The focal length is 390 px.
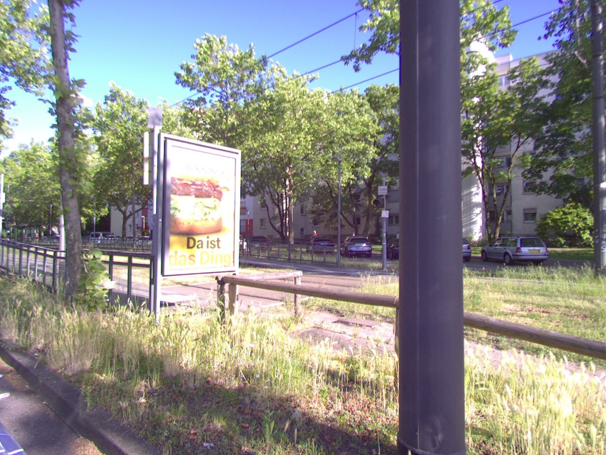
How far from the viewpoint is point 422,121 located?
78.1 inches

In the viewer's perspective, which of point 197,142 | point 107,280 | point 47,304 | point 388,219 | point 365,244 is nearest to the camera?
point 107,280

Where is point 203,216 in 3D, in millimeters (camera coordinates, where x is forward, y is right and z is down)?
(5738, -1503, -161)

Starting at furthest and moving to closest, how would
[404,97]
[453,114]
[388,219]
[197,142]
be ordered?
[388,219] → [197,142] → [404,97] → [453,114]

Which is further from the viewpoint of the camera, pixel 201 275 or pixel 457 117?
pixel 201 275

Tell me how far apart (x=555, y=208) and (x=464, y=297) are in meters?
36.2

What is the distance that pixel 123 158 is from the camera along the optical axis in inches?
1343

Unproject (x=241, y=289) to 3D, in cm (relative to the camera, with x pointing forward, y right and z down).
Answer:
(977, -157, 154)

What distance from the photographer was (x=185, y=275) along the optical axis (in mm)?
5484

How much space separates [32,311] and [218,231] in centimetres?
369

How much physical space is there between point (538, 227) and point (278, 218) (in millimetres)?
29195

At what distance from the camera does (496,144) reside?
2864 centimetres

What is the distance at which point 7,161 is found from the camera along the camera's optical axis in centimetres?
6596

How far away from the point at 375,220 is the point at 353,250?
2275 cm

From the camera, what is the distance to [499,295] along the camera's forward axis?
889cm

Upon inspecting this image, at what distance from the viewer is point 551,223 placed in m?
33.3

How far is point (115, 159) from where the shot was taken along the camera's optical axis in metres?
34.0

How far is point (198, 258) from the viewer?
564 cm

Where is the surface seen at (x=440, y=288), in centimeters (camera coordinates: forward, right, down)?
(984, 345, 151)

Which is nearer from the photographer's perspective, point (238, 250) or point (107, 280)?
point (107, 280)

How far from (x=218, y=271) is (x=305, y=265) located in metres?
11.3

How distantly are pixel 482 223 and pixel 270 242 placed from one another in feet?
87.8

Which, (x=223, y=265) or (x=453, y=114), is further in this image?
(x=223, y=265)
